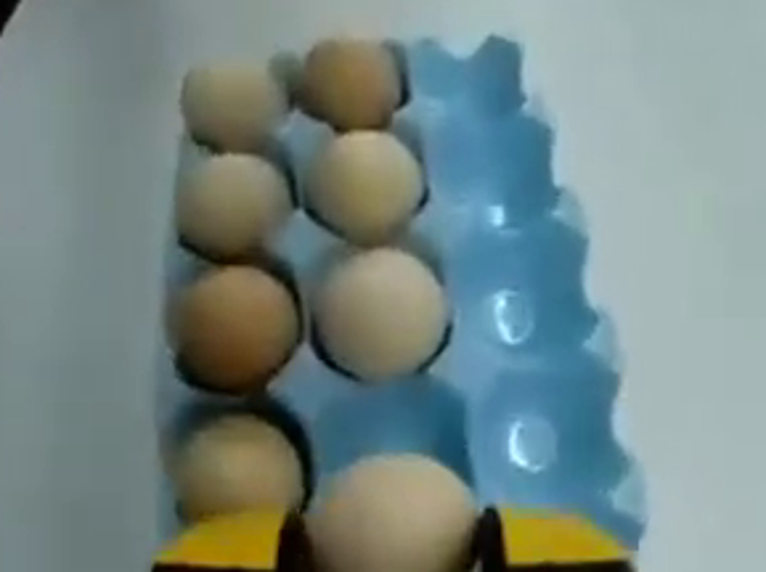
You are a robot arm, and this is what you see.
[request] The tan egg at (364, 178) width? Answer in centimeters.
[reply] 3.7
